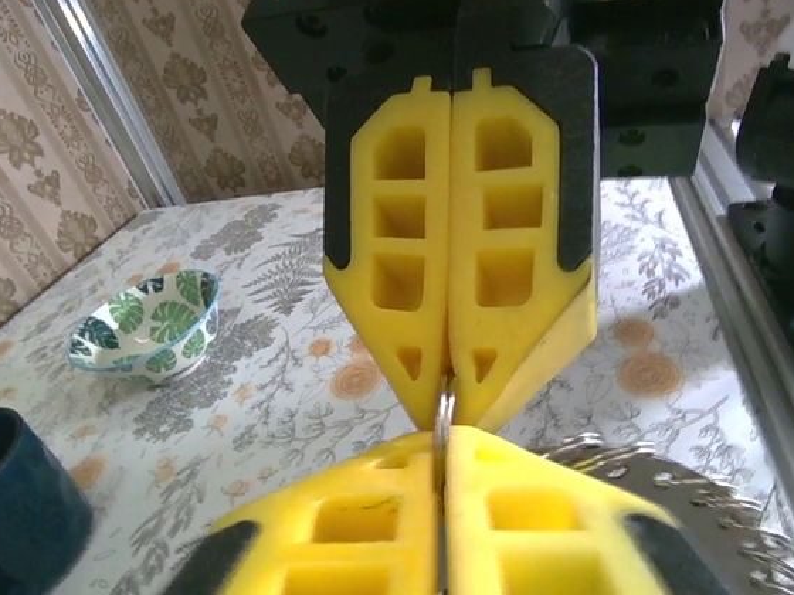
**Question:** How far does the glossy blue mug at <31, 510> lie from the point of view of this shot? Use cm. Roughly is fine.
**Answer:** 30 centimetres, roughly.

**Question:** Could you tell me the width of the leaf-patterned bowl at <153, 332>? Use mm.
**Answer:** Maybe 118 millimetres.

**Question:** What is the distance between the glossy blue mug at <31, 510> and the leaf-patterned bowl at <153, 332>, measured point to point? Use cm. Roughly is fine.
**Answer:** It's about 20 centimetres.

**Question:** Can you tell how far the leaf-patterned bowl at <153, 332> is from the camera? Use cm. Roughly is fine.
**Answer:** Maybe 49 centimetres.

